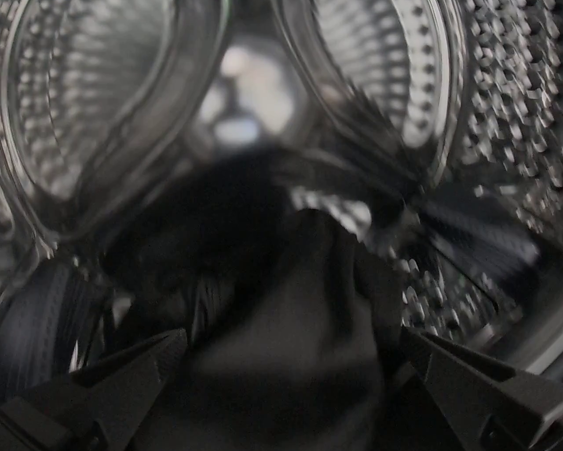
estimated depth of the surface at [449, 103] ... 8.9 in
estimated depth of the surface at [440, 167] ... 10.3 in
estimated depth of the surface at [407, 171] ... 10.0 in
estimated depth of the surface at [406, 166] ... 9.9 in
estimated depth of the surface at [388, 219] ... 11.2 in
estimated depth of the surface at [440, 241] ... 9.2 in
